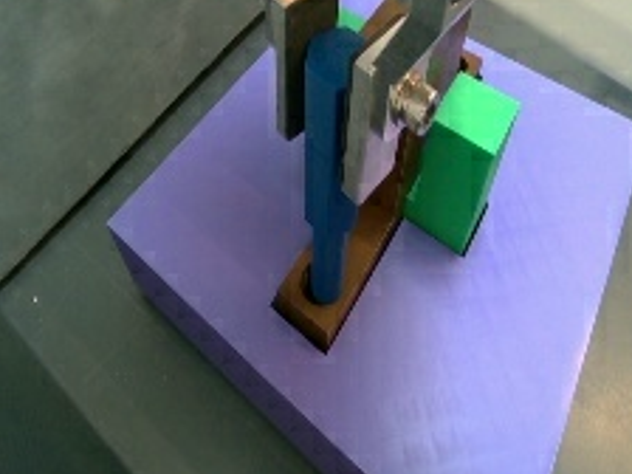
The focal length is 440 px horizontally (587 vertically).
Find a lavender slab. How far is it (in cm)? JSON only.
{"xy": [438, 407], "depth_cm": 19.3}
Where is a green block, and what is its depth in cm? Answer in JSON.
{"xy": [466, 139], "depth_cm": 19.0}
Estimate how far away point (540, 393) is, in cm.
19.4
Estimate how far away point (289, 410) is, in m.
0.205
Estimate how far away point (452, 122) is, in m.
0.194
